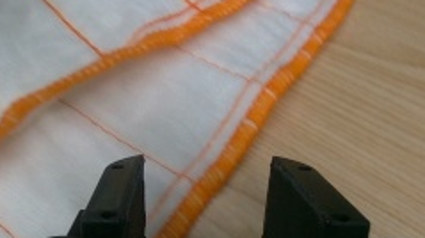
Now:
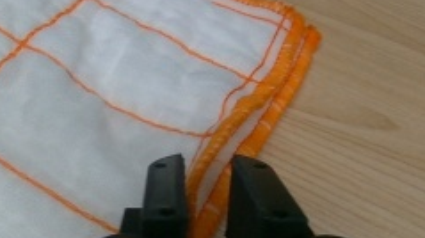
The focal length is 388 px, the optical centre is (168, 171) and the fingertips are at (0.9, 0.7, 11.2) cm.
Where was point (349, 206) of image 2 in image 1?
[387, 136]
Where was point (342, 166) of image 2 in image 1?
[381, 98]
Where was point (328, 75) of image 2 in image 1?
[370, 14]
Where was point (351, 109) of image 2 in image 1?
[393, 46]
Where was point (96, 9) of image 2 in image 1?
out of view
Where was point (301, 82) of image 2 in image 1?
[342, 21]
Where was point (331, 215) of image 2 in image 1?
[370, 143]
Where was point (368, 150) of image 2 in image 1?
[409, 85]
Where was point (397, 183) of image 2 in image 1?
out of view
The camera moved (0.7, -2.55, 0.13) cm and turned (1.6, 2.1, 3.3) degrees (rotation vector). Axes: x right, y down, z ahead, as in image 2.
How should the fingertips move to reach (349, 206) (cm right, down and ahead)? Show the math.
In image 1: (387, 136)
Lens distortion: small
Without the rotation = (387, 136) rotated by (-1.6, -2.1, -3.3) degrees = (366, 136)
Shift in y = 136 − 206 = -70 px
Pixels from centre = 136 − 171 = -35 px
Depth = (focal length × move down − pixels from centre × move ahead) / shift = (388 × (-2.55) − (-35) × 0.13) / (-70) = (-989.4 − (-4.55)) / (-70) = -984.85 / (-70) = 14.1 cm
Right of the camera = (x − centre x) × depth / focal length = (349 − 168) × 14.1 / 388 = 6.6 cm
Down from the camera = (y − centre y) × depth / focal length = (206 − 171) × 14.1 / 388 = 1.3 cm
From the fingertips = (right, down, depth) − fingertips = (6.6, 1.3, 14.1) − (0.9, 0.7, 11.2) = (5.7, 0.6, 2.9) cm
Is that point where the fingertips would close? no
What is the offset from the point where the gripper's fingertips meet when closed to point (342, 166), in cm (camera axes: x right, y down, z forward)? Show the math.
In image 1: (381, 98)
Lens distortion: small
Without the rotation = (381, 98) rotated by (-1.6, -2.1, -3.3) degrees = (358, 99)
Shift in y = 99 − 166 = -67 px
Pixels from centre = 99 − 171 = -72 px
Depth = (focal length × move down − pixels from centre × move ahead) / shift = (388 × (-2.55) − (-72) × 0.13) / (-67) = (-989.4 − (-9.36)) / (-67) = -980.04 / (-67) = 14.6 cm
Right of the camera = (x − centre x) × depth / focal length = (342 − 168) × 14.6 / 388 = 6.5 cm
Down from the camera = (y − centre y) × depth / focal length = (166 − 171) × 14.6 / 388 = -0.2 cm
From the fingertips = (right, down, depth) − fingertips = (6.5, -0.2, 14.6) − (0.9, 0.7, 11.2) = (5.6, -0.9, 3.4) cm
Is that point where the fingertips would close? no
